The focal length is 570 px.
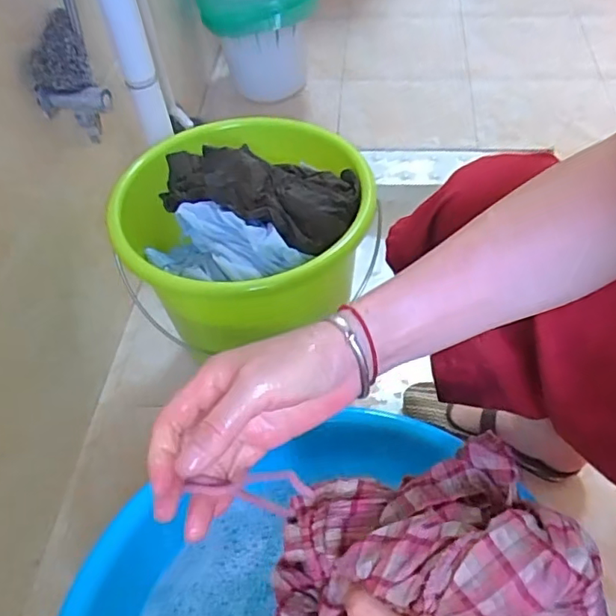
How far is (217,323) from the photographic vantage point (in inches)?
25.39

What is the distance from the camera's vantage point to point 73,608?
1.864ft

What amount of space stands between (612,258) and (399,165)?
0.876 meters

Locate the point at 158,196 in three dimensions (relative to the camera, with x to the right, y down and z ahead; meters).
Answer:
(-0.201, -0.148, 0.779)

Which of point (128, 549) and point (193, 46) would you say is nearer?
point (128, 549)

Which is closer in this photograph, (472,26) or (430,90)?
(430,90)

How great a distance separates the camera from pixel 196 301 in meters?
0.602

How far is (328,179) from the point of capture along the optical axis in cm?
68.6

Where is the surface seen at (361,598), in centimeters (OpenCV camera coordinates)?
(3.2, 17.4, 33.5)

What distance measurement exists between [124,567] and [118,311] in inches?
16.77

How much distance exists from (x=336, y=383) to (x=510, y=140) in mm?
1050

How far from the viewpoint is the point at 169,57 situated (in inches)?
48.95

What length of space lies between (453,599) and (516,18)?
5.170 feet

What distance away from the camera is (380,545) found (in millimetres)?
332

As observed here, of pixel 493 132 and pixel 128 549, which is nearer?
pixel 128 549

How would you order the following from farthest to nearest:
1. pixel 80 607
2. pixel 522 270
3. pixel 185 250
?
pixel 185 250
pixel 80 607
pixel 522 270

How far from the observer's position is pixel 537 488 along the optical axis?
2.365 feet

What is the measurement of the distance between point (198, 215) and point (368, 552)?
1.553 ft

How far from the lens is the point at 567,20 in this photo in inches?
59.65

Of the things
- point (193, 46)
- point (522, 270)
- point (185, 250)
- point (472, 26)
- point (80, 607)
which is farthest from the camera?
point (472, 26)

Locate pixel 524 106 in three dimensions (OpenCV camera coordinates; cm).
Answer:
(47.7, -44.3, 125.8)

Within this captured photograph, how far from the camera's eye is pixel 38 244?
27.71 inches

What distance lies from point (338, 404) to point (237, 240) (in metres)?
0.373
